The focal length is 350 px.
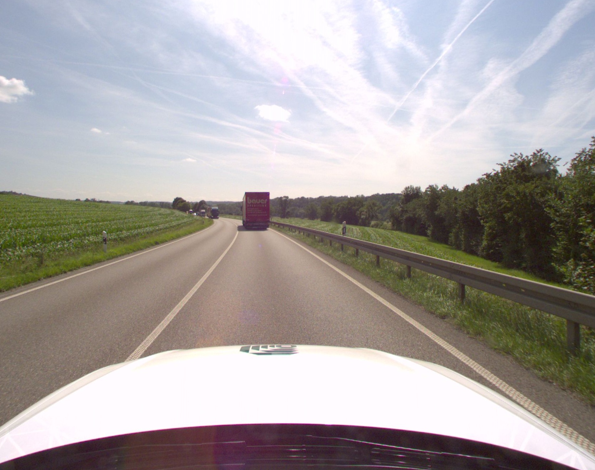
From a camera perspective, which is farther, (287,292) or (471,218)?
(471,218)

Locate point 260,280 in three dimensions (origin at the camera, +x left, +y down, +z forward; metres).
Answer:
(0.90, 1.04, 8.12)

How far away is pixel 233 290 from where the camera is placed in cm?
699

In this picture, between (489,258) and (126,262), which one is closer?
(126,262)

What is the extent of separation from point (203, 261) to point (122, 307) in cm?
571

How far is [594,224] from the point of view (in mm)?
6653

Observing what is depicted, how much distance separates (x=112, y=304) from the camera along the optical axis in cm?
594

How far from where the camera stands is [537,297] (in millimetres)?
4361

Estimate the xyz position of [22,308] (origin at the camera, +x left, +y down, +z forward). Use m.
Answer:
(4.75, 1.25, 5.61)

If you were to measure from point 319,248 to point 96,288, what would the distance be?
9.71 m

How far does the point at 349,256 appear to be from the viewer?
1156cm

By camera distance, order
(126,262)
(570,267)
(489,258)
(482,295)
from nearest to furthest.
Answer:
(482,295) < (570,267) < (126,262) < (489,258)

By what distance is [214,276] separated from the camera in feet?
28.5

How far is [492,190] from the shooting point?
113 ft

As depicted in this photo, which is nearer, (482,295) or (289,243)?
(482,295)

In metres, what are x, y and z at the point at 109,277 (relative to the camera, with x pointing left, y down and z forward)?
(4.86, 1.07, 8.53)

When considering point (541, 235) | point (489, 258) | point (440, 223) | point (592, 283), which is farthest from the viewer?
point (440, 223)

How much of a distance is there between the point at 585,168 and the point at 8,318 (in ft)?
72.6

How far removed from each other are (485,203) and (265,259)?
31.9 metres

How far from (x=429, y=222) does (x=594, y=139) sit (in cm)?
5061

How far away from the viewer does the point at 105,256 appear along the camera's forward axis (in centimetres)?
1178

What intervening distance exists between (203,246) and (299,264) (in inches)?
313

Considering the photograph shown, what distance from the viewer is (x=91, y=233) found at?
82.8 feet
